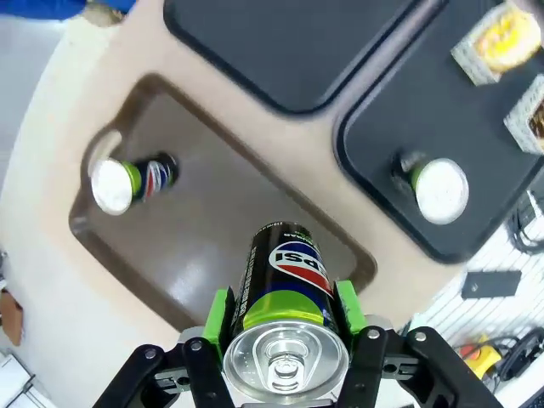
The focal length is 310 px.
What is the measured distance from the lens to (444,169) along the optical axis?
0.24 meters

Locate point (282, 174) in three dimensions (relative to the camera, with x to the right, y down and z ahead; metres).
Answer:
(0.013, -0.041, 0.374)

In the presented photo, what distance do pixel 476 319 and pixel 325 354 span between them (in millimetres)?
657

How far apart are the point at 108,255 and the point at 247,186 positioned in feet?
0.83

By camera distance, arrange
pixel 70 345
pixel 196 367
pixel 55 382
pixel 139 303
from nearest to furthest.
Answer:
pixel 196 367, pixel 139 303, pixel 70 345, pixel 55 382

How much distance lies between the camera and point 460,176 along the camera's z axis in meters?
0.24

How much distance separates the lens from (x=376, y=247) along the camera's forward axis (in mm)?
385

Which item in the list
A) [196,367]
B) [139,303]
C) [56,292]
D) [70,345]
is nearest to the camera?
[196,367]

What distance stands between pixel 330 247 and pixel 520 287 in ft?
1.72

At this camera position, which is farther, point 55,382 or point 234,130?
point 55,382

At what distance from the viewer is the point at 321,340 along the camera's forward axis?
102mm

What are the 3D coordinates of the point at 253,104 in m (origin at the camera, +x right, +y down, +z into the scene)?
(-0.022, -0.123, 0.355)

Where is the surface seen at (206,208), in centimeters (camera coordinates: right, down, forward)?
(-8.5, 0.1, 39.8)

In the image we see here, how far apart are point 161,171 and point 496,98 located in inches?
17.01

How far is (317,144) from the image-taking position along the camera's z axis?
359mm

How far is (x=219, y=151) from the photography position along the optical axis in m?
0.38

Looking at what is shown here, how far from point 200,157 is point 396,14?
1.001ft

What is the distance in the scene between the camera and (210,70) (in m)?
0.35

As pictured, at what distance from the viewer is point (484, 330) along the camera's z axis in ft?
1.83

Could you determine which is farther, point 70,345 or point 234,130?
point 70,345

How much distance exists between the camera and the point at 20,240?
5.035 ft

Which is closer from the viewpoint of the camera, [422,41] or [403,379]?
[403,379]

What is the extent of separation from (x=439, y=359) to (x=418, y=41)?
0.36 meters
